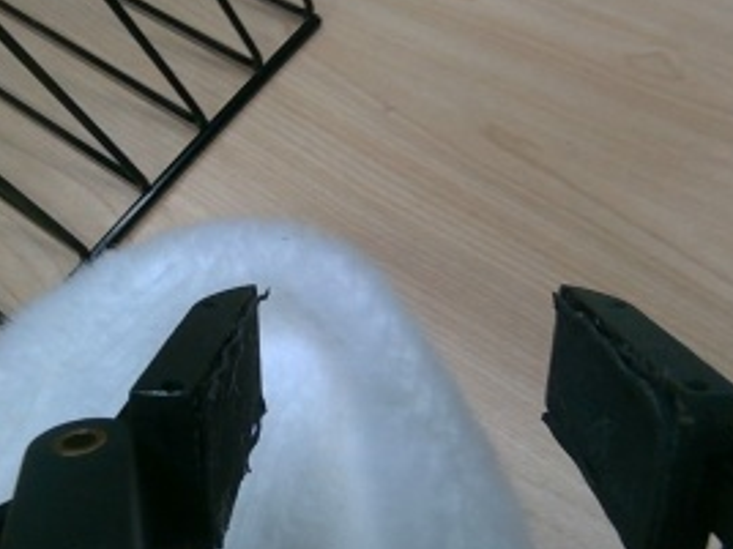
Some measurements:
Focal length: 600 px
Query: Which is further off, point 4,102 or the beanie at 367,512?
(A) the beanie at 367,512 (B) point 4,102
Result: B
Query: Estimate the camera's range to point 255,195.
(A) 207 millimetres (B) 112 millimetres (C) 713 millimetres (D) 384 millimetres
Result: A
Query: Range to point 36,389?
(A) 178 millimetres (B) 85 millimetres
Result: A
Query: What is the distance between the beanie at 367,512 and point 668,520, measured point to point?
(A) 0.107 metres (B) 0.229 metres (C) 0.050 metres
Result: A
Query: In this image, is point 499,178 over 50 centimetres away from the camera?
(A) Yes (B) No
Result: B
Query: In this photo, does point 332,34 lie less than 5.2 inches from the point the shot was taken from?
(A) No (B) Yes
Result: A
